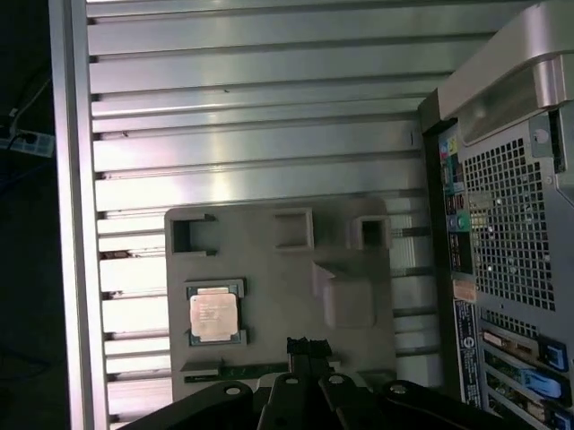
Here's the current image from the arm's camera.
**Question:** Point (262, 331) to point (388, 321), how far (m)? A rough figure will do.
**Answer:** Straight line: 0.12m.

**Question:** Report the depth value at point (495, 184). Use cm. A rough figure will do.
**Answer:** About 26cm from the camera.

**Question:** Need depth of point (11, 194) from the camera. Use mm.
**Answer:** 1135mm from the camera.

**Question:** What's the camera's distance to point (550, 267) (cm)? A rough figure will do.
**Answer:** I'd estimate 21cm.

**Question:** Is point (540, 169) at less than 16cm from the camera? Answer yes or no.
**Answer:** No.

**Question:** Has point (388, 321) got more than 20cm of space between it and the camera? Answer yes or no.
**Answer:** Yes.

